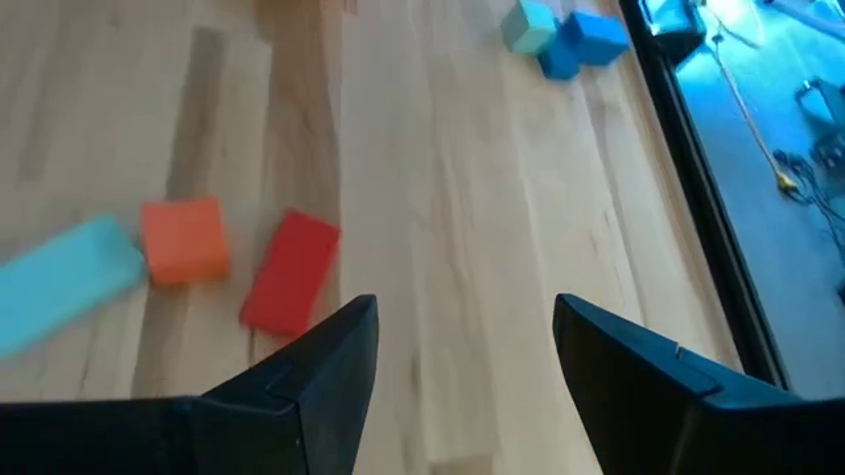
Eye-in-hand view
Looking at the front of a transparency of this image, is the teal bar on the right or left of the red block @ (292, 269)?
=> Left
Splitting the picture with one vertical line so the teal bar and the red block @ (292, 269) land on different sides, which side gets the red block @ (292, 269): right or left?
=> Right
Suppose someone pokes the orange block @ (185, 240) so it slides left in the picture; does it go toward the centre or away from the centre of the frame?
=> Away from the centre
